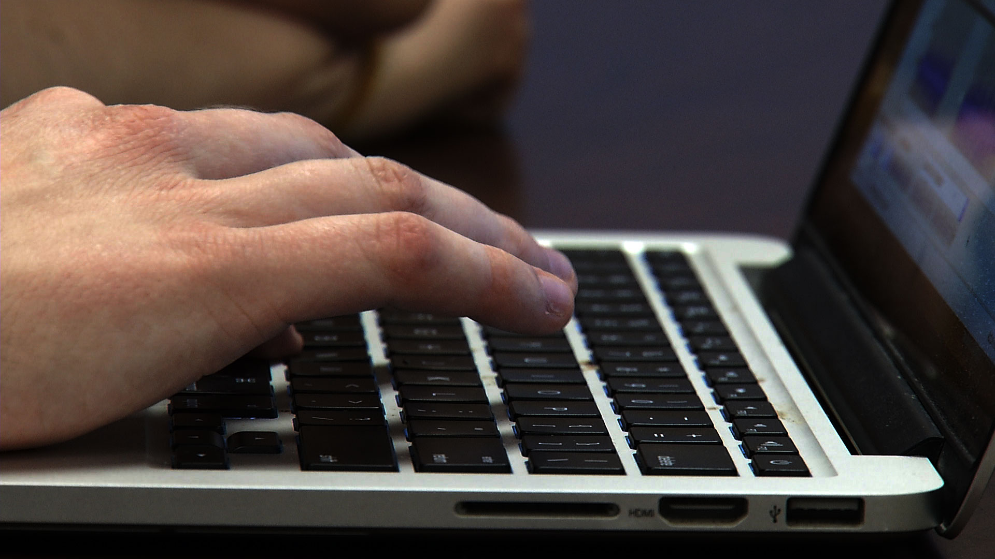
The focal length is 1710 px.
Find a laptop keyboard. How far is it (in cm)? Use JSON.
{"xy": [522, 389], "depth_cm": 30.6}
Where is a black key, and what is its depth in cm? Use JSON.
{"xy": [226, 405], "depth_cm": 29.0}
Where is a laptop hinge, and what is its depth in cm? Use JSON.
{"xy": [846, 359], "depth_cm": 32.8}
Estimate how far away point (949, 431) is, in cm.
28.8
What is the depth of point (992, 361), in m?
0.29
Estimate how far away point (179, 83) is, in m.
0.41
